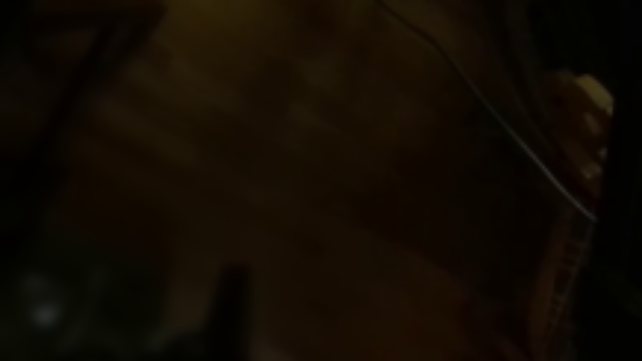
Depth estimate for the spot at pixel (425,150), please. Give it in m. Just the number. 1.39
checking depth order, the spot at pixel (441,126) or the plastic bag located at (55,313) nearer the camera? plastic bag located at (55,313)
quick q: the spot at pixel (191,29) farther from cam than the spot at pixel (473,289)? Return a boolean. false
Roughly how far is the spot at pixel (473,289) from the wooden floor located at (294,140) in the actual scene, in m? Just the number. 0.59
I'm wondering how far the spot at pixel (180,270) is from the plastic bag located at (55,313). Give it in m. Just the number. 0.32
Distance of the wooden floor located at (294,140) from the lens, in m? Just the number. 1.34
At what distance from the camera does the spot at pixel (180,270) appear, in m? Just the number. 1.37
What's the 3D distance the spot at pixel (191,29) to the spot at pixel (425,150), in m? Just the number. 0.58
